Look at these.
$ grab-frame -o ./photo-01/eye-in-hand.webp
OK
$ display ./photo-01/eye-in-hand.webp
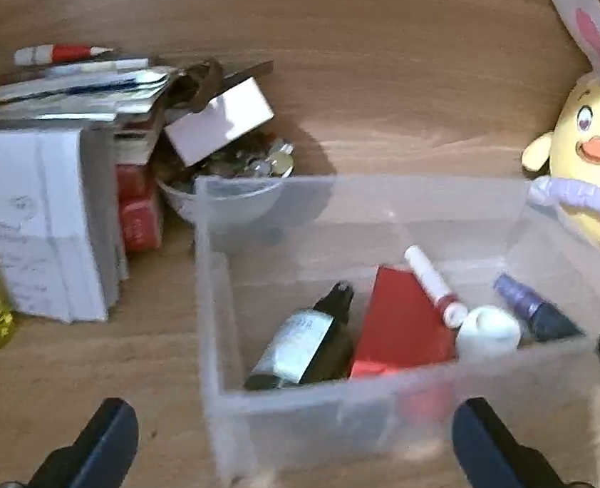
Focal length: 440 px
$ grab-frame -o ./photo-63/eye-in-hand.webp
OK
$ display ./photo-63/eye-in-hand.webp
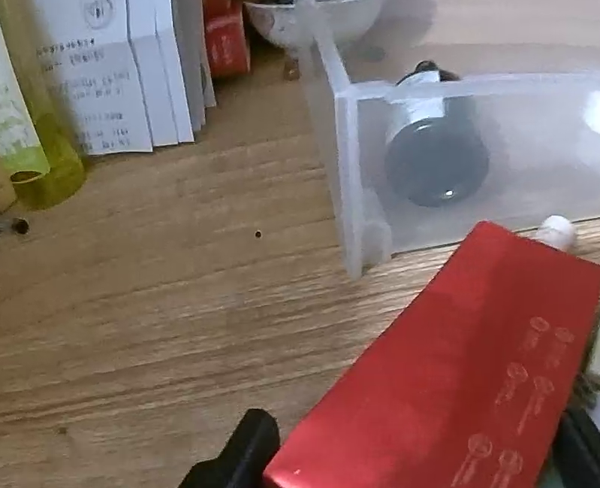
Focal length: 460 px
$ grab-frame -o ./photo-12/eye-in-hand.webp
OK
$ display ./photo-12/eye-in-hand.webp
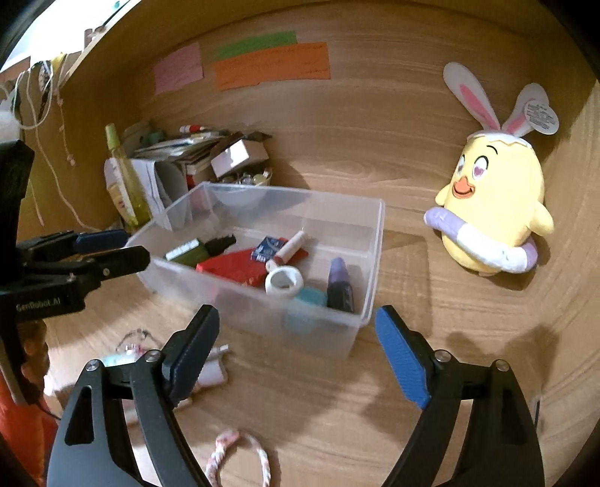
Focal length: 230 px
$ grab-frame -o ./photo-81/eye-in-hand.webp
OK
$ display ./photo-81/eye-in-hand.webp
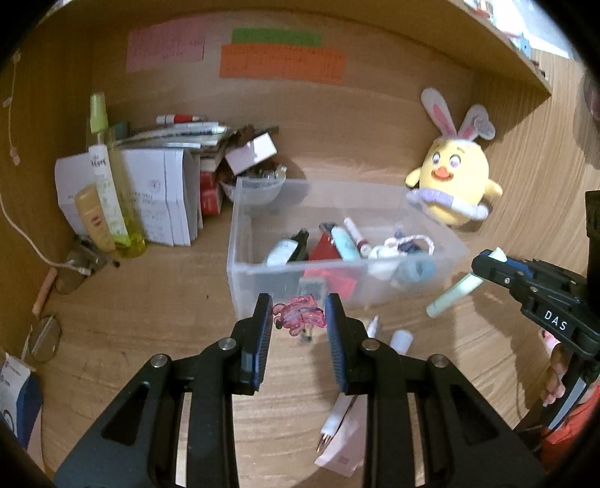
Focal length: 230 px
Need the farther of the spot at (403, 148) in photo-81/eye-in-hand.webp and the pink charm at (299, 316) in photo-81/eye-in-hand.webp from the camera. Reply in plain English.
Depth comparison of the spot at (403, 148) in photo-81/eye-in-hand.webp and the pink charm at (299, 316) in photo-81/eye-in-hand.webp: the farther is the spot at (403, 148) in photo-81/eye-in-hand.webp.
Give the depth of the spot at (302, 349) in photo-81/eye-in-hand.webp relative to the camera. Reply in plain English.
The z-distance from the camera to the spot at (302, 349) in photo-81/eye-in-hand.webp is 0.197 m.
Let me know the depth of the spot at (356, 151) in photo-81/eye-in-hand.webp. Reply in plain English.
The distance from the camera to the spot at (356, 151) in photo-81/eye-in-hand.webp is 0.416 m.
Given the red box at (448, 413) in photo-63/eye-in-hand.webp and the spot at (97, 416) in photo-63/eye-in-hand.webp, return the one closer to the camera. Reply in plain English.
Of the red box at (448, 413) in photo-63/eye-in-hand.webp and the spot at (97, 416) in photo-63/eye-in-hand.webp, the lower depth value goes to the red box at (448, 413) in photo-63/eye-in-hand.webp.
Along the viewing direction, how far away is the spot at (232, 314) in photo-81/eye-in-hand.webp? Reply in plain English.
Measured from the camera, the spot at (232, 314) in photo-81/eye-in-hand.webp is 0.218 m away.
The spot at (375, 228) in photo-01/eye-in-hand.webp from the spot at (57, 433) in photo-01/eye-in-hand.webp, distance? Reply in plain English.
The actual distance between the spot at (375, 228) in photo-01/eye-in-hand.webp and the spot at (57, 433) in photo-01/eye-in-hand.webp is close to 0.246 m.
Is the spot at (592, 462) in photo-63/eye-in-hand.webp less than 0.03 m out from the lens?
no
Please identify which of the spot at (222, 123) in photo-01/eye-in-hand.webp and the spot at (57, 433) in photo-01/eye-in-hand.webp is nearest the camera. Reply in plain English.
Between the spot at (222, 123) in photo-01/eye-in-hand.webp and the spot at (57, 433) in photo-01/eye-in-hand.webp, the lens is nearest to the spot at (57, 433) in photo-01/eye-in-hand.webp.
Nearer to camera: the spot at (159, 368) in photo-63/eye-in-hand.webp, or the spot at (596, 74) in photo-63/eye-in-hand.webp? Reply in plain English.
When the spot at (159, 368) in photo-63/eye-in-hand.webp and the spot at (596, 74) in photo-63/eye-in-hand.webp are compared by distance to the camera, the closer is the spot at (159, 368) in photo-63/eye-in-hand.webp.
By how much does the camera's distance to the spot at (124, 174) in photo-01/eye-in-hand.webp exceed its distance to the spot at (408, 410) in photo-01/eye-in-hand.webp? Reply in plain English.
The extra depth of the spot at (124, 174) in photo-01/eye-in-hand.webp over the spot at (408, 410) in photo-01/eye-in-hand.webp is 0.096 m.
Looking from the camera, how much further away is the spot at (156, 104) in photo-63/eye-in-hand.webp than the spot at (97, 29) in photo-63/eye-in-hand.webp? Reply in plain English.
Measured from the camera, the spot at (156, 104) in photo-63/eye-in-hand.webp sits behind the spot at (97, 29) in photo-63/eye-in-hand.webp by 0.032 m.
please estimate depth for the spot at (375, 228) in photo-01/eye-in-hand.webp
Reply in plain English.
The z-distance from the camera to the spot at (375, 228) in photo-01/eye-in-hand.webp is 0.311 m.
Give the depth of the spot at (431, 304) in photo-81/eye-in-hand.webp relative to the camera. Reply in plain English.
The depth of the spot at (431, 304) in photo-81/eye-in-hand.webp is 0.234 m.
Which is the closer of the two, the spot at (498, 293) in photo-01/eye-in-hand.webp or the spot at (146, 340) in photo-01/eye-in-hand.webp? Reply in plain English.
Of the spot at (498, 293) in photo-01/eye-in-hand.webp and the spot at (146, 340) in photo-01/eye-in-hand.webp, the one in front from the camera's view is the spot at (146, 340) in photo-01/eye-in-hand.webp.
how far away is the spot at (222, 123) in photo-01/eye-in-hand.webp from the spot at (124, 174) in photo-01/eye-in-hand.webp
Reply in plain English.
From the spot at (124, 174) in photo-01/eye-in-hand.webp to the spot at (222, 123) in photo-01/eye-in-hand.webp it is 0.077 m.
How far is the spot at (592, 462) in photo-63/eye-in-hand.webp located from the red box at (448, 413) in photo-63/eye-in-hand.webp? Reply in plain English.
The distance from the spot at (592, 462) in photo-63/eye-in-hand.webp to the red box at (448, 413) in photo-63/eye-in-hand.webp is 0.036 m.
